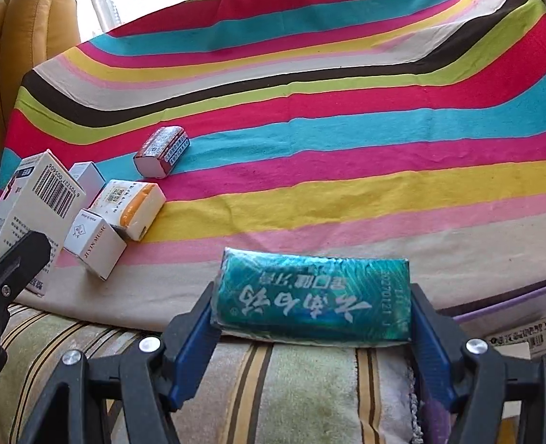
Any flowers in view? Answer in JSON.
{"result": false}

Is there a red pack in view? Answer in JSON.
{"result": true}

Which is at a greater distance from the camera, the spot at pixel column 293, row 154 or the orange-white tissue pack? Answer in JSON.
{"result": "spot at pixel column 293, row 154"}

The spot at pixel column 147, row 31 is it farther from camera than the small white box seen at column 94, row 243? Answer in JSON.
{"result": true}

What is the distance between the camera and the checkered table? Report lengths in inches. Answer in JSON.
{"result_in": null}

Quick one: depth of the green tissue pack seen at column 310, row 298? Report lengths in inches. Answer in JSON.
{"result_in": 3.7}

